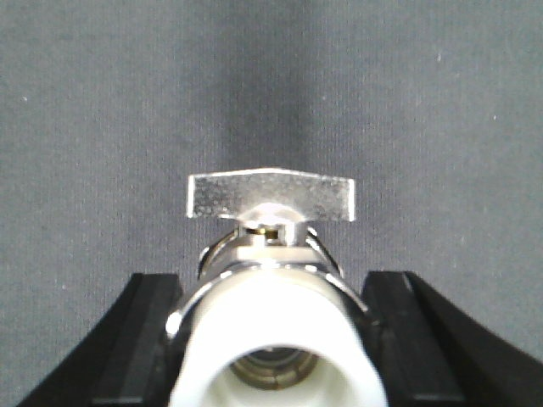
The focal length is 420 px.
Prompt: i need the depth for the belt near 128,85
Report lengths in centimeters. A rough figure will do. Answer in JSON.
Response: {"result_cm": 28}

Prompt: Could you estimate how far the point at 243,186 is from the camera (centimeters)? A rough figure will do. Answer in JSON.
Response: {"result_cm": 11}

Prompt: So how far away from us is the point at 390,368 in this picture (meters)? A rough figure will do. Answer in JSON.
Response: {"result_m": 0.08}

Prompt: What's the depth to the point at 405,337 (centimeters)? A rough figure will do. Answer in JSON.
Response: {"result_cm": 9}

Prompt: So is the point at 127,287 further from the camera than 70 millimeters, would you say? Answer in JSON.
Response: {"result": true}

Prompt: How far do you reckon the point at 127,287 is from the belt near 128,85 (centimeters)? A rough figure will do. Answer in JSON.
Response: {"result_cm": 21}

